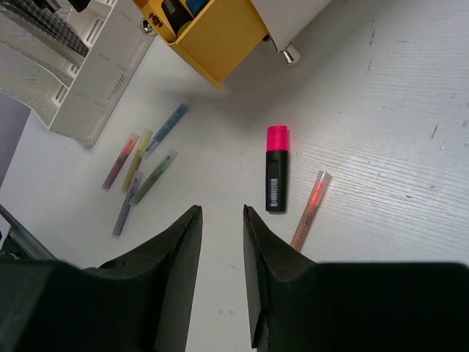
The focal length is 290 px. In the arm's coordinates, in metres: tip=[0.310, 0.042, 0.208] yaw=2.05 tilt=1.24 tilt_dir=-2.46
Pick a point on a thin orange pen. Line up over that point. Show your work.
Thin orange pen: pixel (325, 177)
Spot straight below the gripper: (320, 241)
Offset right in the picture ≈ 0.014 m
Offset up in the picture ≈ 0.067 m
Picture right, in the arm's axes = (cos(yaw), sin(yaw)) = (cos(2.05), sin(2.05)) = (-0.461, 0.887)
Picture up, in the arm's axes = (-sin(yaw), cos(yaw)) = (-0.887, -0.461)
Move = offset right · picture right + offset up · picture up = 0.014 · (-0.461, 0.887) + 0.067 · (-0.887, -0.461) = (-0.066, -0.018) m
Goal = tip + move = (0.310, 0.042) + (-0.066, -0.018) = (0.244, 0.024) m
Distance to move = √((-0.066)² + (-0.018)²) = 0.068 m
Lined up to begin with (within 0.02 m)? 0.068 ≥ 0.02, so no
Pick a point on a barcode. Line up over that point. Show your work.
Barcode: pixel (274, 181)
Spot straight below the gripper: (320, 241)
Offset right in the picture ≈ -0.045 m
Offset up in the picture ≈ 0.070 m
Picture right, in the arm's axes = (cos(yaw), sin(yaw)) = (cos(2.05), sin(2.05)) = (-0.461, 0.887)
Picture up, in the arm's axes = (-sin(yaw), cos(yaw)) = (-0.887, -0.461)
Move = offset right · picture right + offset up · picture up = -0.045 · (-0.461, 0.887) + 0.070 · (-0.887, -0.461) = (-0.041, -0.072) m
Goal = tip + move = (0.310, 0.042) + (-0.041, -0.072) = (0.269, -0.030) m
Distance to move = √((-0.041)² + (-0.072)²) = 0.083 m
Lined up to begin with (within 0.02 m)? 0.083 ≥ 0.02, so no
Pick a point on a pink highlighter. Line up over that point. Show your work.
Pink highlighter: pixel (277, 133)
Spot straight below the gripper: (320, 241)
Offset right in the picture ≈ -0.036 m
Offset up in the picture ≈ 0.128 m
Picture right, in the arm's axes = (cos(yaw), sin(yaw)) = (cos(2.05), sin(2.05)) = (-0.461, 0.887)
Picture up, in the arm's axes = (-sin(yaw), cos(yaw)) = (-0.887, -0.461)
Move = offset right · picture right + offset up · picture up = -0.036 · (-0.461, 0.887) + 0.128 · (-0.887, -0.461) = (-0.097, -0.091) m
Goal = tip + move = (0.310, 0.042) + (-0.097, -0.091) = (0.213, -0.049) m
Distance to move = √((-0.097)² + (-0.091)²) = 0.133 m
Lined up to begin with (within 0.02 m)? 0.133 ≥ 0.02, so no
